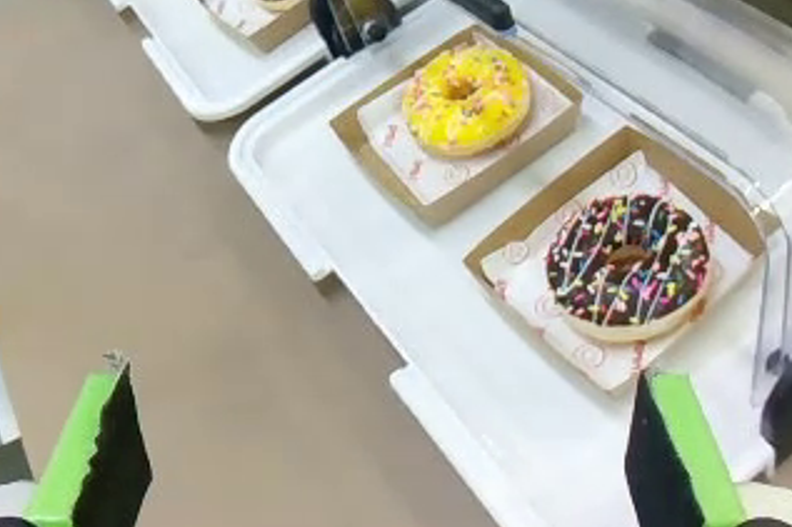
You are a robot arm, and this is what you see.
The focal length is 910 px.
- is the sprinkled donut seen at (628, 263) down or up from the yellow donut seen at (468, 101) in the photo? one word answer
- Down.
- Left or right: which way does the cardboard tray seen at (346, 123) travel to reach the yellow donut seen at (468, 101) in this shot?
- Right.
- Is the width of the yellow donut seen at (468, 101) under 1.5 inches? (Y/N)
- N.
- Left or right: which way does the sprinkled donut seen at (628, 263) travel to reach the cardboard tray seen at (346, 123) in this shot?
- Left.
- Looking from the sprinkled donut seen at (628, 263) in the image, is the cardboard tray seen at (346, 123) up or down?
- Up.
